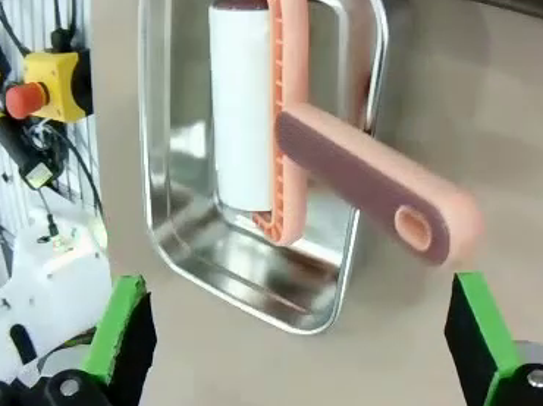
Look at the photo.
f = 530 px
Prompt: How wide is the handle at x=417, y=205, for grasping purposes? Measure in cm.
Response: about 2.2 centimeters

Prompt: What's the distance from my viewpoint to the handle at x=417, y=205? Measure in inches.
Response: about 6.0 inches

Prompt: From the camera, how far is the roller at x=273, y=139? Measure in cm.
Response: about 24.1 centimeters

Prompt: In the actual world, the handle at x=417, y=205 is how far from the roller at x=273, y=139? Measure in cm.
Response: about 10.3 centimeters

